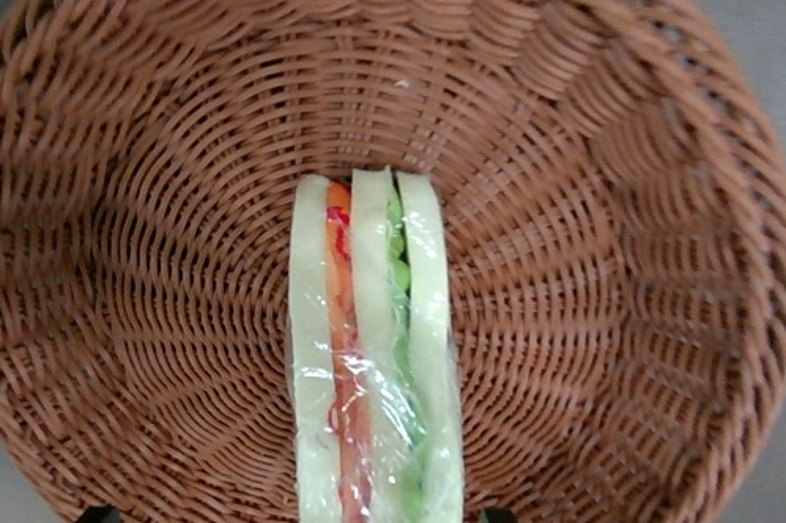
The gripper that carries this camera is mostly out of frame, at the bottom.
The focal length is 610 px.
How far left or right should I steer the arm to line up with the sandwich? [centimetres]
Right: 1.8 cm

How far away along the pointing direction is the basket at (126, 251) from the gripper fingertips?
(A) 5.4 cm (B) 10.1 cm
(B)

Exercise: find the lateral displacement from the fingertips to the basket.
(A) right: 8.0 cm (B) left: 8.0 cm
(B)

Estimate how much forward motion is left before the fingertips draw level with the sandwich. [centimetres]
1.7 cm

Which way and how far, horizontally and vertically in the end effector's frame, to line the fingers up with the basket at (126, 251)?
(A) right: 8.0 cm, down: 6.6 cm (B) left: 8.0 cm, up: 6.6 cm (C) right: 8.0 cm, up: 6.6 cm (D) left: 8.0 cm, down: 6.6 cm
(B)

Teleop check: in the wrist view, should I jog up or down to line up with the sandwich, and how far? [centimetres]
Up: 1.5 cm

